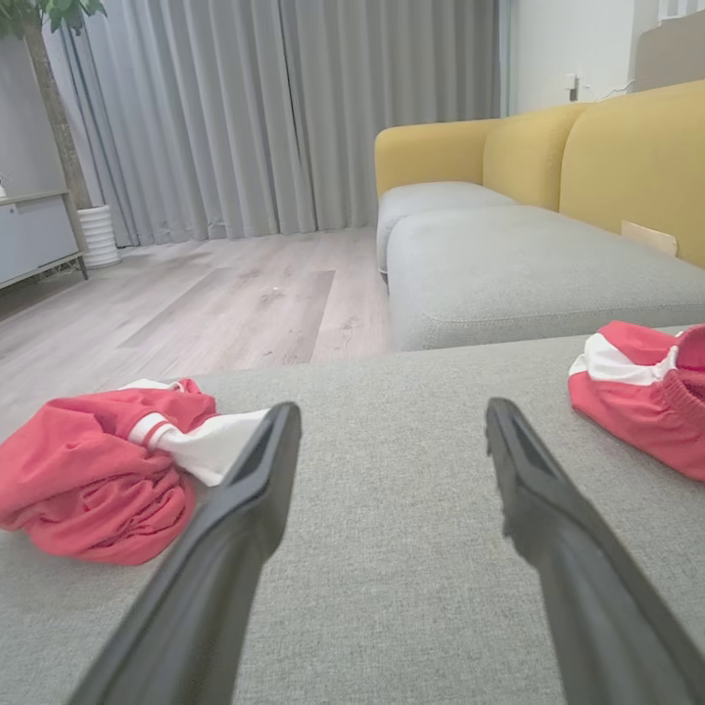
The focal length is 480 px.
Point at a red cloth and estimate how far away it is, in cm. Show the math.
Location: (97, 495)
Edges: (74, 556), (112, 391)
Size in the image = sqrt((112 - 74)**2 + (556 - 391)**2) = 169 px
Real size ~ 10.2 cm
Distance from the camera = focal length * real size / size in the image = 480 * 10.2 / 169 = 29.0 cm
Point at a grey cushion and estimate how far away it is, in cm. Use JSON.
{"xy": [510, 272], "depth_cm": 83.6}
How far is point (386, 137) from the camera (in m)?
2.82
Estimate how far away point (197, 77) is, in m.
3.35
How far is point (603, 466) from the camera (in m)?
0.31
